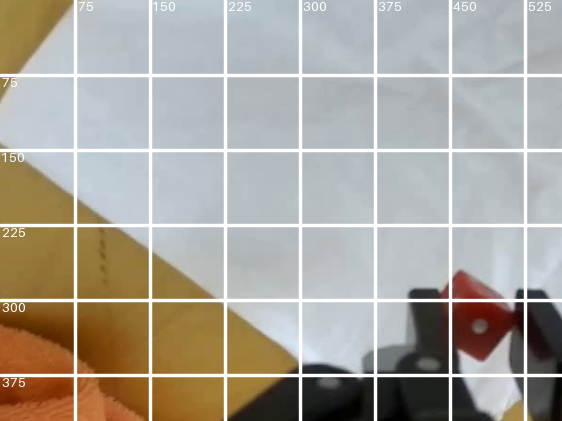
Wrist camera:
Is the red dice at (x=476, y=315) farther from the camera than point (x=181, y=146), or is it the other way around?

Point (x=181, y=146)

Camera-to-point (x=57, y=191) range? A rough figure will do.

23 cm

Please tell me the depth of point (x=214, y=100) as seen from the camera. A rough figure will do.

21 cm

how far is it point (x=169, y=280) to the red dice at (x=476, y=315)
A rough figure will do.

12 cm

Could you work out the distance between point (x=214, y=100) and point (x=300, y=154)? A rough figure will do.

3 cm

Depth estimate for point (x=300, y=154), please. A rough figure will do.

22 cm

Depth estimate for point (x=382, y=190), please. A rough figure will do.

23 cm

